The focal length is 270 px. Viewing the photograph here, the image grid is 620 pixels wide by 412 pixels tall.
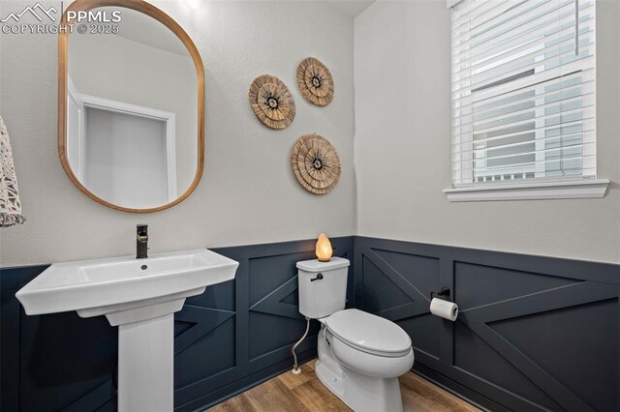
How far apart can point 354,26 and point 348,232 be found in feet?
5.71

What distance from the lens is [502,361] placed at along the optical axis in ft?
4.71

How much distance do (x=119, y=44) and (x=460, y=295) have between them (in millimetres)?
2265

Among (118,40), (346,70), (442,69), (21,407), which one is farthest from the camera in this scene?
(346,70)

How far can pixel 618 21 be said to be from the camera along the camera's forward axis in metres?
1.12

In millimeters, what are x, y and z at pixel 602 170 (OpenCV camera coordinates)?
(1249, -151, 1158)

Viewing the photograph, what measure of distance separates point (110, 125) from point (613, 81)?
2.25 metres

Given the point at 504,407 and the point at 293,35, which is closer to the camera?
the point at 504,407

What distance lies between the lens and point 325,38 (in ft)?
6.93

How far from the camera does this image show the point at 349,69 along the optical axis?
7.42 feet

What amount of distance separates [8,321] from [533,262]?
2332 mm

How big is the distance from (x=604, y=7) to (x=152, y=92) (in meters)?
2.11

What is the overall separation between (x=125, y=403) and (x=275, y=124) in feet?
5.22

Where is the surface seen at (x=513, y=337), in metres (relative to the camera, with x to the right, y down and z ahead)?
(1.05, 0.68, 1.40)

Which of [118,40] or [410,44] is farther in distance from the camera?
[410,44]

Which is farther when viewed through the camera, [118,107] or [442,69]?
[442,69]

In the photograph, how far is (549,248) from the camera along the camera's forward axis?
1.30 meters

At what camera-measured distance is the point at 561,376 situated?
1.26 m

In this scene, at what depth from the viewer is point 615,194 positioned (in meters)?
1.13

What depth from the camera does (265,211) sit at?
1.78 m

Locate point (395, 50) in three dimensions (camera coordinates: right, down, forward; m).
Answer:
(0.62, -1.12, 1.94)

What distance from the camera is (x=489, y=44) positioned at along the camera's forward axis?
1.51m

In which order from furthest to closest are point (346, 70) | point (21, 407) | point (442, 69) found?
1. point (346, 70)
2. point (442, 69)
3. point (21, 407)
